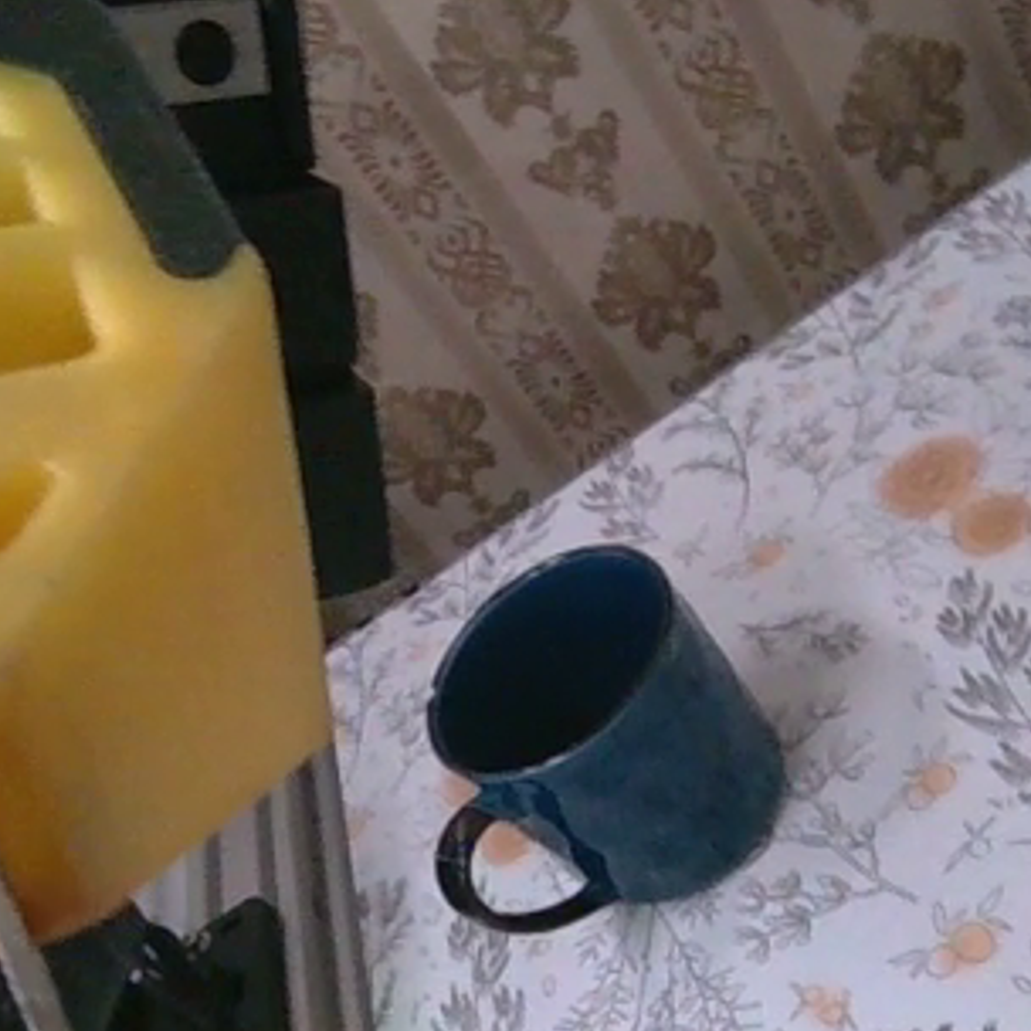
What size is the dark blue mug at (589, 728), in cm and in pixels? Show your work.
Physical span ≈ 11.4 cm
Edge pixels: (550, 562), (631, 905)
Span in the image = √((631 − 550)² + (905 − 562)²) = 352 px
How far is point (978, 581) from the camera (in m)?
0.442
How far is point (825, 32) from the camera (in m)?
0.608
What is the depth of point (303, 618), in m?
0.086
